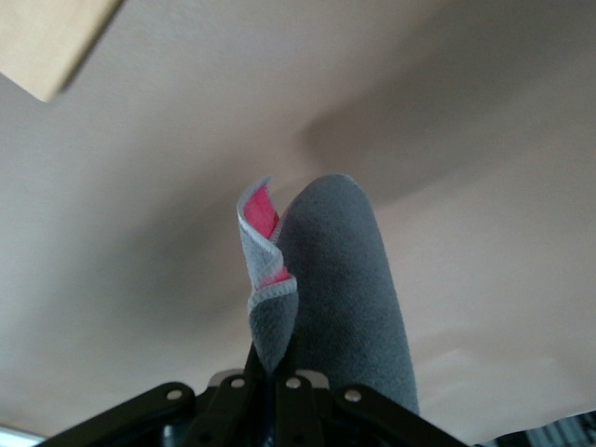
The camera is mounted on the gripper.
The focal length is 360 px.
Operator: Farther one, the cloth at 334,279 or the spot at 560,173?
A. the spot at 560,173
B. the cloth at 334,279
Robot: A
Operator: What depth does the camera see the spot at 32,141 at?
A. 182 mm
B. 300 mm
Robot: B
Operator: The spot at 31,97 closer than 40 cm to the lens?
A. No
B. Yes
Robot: B
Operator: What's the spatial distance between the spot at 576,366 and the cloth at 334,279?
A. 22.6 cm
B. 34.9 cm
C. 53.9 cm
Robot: C
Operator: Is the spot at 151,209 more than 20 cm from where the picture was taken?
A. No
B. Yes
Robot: B
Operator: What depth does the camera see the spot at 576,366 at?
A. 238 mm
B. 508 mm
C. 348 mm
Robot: B
